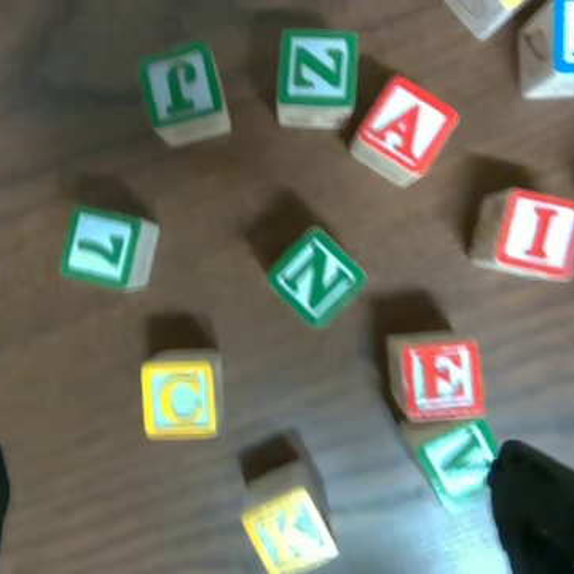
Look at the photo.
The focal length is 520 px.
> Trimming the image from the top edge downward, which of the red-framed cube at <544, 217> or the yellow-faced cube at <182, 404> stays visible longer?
the yellow-faced cube
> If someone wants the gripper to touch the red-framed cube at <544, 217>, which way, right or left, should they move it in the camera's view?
right
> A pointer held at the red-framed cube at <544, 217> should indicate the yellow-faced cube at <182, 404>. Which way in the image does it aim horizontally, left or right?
left
